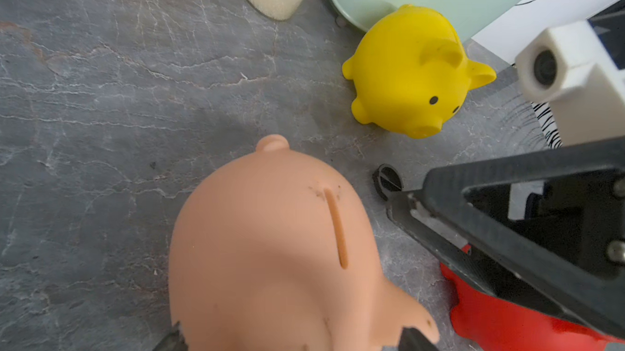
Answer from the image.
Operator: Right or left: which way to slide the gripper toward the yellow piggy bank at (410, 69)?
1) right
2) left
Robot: 1) right
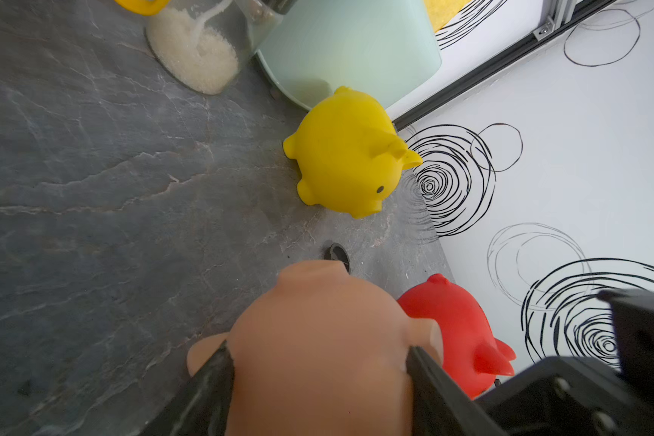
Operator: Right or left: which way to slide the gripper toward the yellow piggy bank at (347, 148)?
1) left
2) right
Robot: 2) right
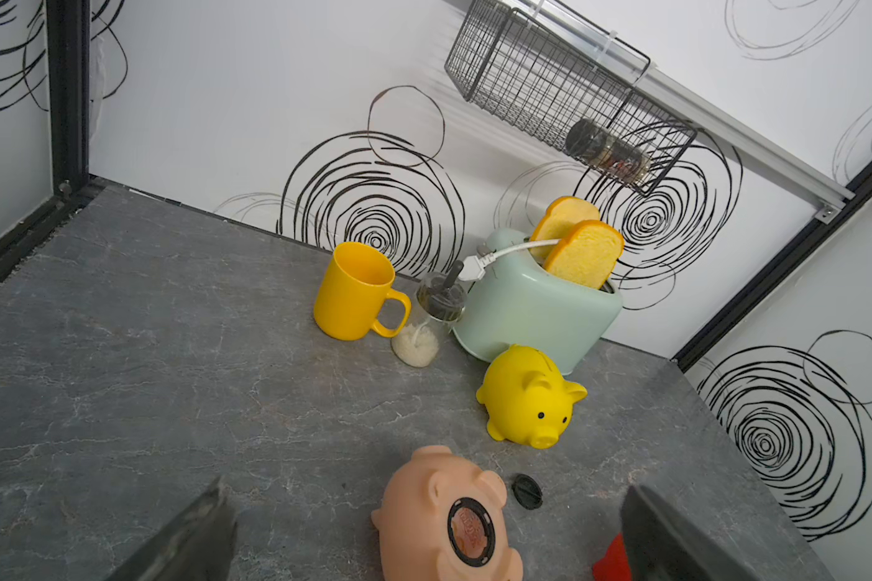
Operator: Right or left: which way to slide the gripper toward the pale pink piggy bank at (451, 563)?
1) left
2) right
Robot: 2) right
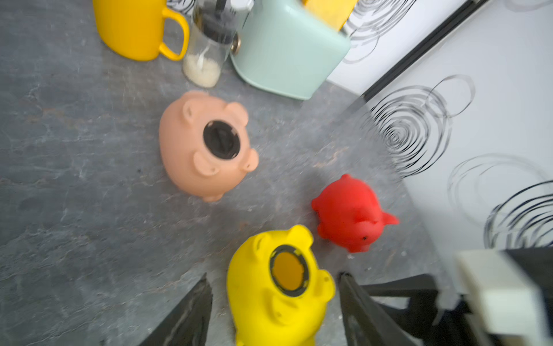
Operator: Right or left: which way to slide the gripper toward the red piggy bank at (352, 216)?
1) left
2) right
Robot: 2) right
